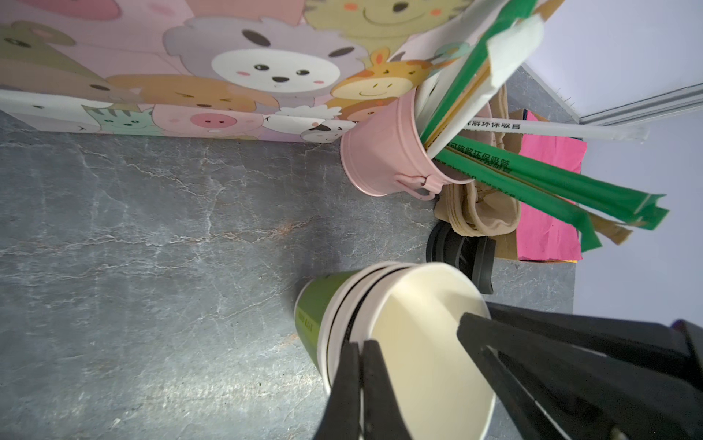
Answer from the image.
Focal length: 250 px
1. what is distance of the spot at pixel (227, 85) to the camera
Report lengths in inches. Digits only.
4.4
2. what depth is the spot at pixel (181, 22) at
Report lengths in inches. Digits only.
2.7
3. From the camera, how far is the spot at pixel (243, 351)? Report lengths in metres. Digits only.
0.217
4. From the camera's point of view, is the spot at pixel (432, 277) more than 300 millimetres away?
Nope
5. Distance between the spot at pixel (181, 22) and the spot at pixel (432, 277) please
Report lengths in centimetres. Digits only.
13.2
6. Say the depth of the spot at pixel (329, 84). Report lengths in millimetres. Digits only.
120
